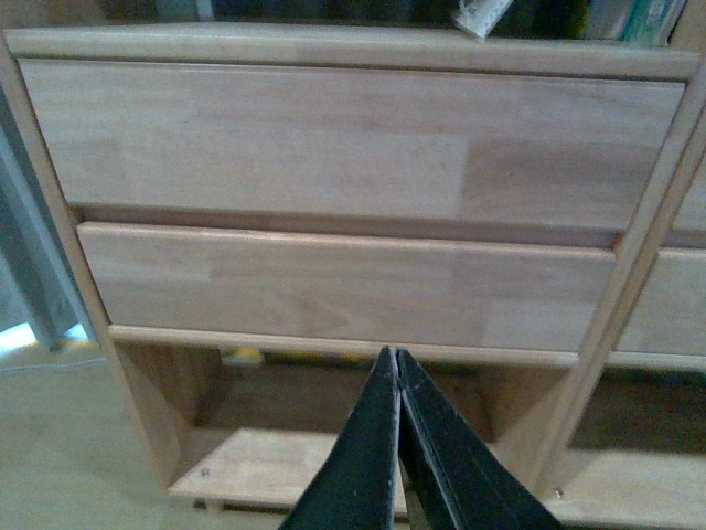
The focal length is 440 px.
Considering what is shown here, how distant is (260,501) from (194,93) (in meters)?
0.618

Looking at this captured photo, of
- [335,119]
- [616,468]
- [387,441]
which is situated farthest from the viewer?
[616,468]

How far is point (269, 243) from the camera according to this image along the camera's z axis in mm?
434

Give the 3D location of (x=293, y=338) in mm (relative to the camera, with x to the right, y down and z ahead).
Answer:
(-67, 76, 500)

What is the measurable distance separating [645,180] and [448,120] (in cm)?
18.4

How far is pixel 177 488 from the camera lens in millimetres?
696

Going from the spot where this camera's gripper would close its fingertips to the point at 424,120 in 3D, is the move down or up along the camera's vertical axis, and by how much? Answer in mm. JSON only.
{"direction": "up", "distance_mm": 145}

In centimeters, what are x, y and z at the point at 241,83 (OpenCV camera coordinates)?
(-9.0, -15.1, 35.3)

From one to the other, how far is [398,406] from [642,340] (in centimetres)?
51.5

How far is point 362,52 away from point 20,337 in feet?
3.902

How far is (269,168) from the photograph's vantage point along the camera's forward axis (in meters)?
0.392

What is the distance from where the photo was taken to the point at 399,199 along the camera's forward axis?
1.317 ft

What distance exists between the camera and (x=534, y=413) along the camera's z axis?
24.44 inches

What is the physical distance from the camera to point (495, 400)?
793mm

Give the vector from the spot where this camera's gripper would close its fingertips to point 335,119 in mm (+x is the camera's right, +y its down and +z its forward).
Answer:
(-23, -147, 263)

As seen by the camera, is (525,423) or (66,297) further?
(66,297)

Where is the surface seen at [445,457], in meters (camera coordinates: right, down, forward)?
(0.014, 0.028, 0.067)

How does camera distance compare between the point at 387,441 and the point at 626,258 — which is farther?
the point at 626,258

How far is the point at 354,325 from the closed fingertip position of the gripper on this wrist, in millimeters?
386

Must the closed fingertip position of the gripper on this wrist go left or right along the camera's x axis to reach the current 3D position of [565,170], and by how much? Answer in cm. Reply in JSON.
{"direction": "right", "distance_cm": 17.5}

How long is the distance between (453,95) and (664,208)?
0.224m

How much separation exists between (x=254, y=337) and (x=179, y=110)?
0.823ft

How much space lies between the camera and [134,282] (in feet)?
1.546

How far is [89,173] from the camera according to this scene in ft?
1.328

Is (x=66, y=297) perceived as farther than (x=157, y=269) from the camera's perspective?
Yes

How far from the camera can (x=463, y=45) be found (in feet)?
1.106

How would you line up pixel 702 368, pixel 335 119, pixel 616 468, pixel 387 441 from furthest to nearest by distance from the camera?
pixel 616 468
pixel 702 368
pixel 335 119
pixel 387 441
